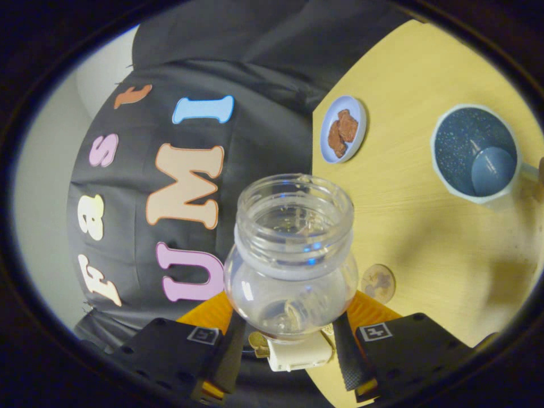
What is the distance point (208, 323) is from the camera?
7.7cm

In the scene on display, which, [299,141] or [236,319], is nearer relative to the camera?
[236,319]

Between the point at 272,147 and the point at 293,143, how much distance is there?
0.09 metres

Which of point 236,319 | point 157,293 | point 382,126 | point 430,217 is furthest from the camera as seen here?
point 157,293

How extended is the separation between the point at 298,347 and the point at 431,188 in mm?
458

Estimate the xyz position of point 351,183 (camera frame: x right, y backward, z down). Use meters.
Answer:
(0.179, -0.392, -0.054)

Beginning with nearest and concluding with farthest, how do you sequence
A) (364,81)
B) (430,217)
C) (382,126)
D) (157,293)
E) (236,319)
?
1. (236,319)
2. (430,217)
3. (382,126)
4. (364,81)
5. (157,293)

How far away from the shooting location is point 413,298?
174mm

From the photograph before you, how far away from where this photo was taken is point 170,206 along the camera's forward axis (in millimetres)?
672

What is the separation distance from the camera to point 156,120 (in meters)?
0.70

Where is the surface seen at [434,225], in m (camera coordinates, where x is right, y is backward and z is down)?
(0.215, -0.175, 0.031)

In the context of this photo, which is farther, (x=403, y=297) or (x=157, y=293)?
(x=157, y=293)

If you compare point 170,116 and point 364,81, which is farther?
point 170,116

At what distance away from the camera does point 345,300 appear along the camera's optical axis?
0.08 m

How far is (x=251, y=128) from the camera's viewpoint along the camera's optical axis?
2.438 ft

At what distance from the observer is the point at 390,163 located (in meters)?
0.28

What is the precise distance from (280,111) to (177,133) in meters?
0.48

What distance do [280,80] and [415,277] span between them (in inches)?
41.52

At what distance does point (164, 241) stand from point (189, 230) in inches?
5.32

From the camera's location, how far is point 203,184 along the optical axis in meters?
0.69

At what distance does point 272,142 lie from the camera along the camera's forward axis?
0.75 metres

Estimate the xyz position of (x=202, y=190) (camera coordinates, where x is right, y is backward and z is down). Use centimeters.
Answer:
(-27.5, -69.2, -6.4)

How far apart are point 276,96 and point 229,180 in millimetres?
528
